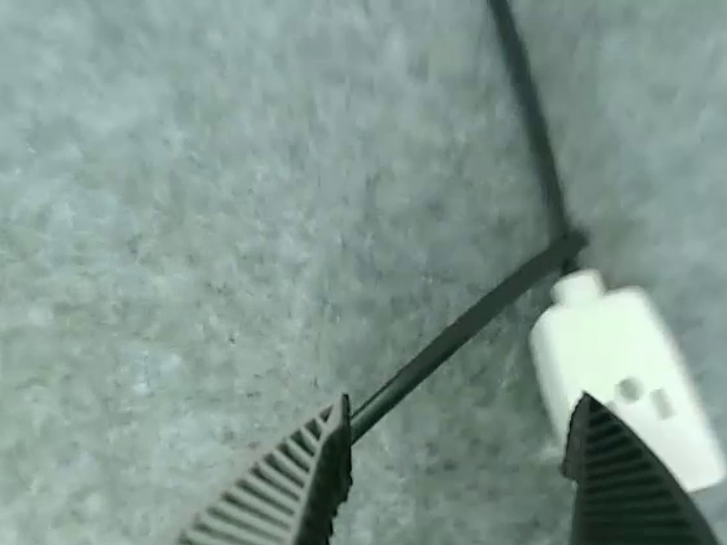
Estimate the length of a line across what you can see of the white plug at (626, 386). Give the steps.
True size ≈ 3.4 cm
Edges: (551, 418), (683, 362)
Apparent size = √((683 - 551)² + (418 - 362)²) = 143 px
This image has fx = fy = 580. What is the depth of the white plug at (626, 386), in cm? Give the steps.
Distance = focal length × true size / apparent size = 580 × 3.4 / 143 = 13.8 cm
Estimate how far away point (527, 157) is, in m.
0.165
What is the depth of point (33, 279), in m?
0.151
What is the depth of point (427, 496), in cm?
15.5
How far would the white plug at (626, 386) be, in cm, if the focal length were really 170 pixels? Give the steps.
Distance = focal length × true size / apparent size = 170 × 3.4 / 143 = 4.0 cm
